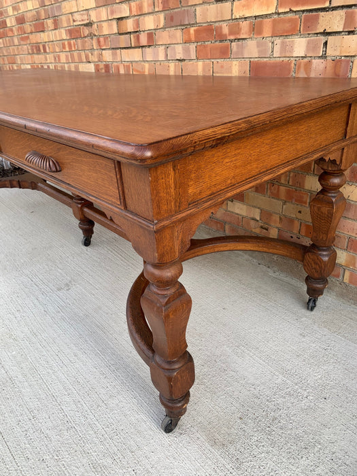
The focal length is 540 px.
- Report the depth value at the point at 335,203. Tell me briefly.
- The depth of the point at 335,203 is 191.4 cm.
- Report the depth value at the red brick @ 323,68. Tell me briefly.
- The depth of the red brick @ 323,68 is 193.7 cm.
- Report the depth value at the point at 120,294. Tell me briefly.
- The depth of the point at 120,294 is 236.5 cm.
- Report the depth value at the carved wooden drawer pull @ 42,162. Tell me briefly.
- The depth of the carved wooden drawer pull @ 42,162 is 149.5 cm.
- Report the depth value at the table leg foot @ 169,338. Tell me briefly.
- The depth of the table leg foot @ 169,338 is 147.0 cm.
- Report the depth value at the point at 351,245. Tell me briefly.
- The depth of the point at 351,245 is 214.3 cm.
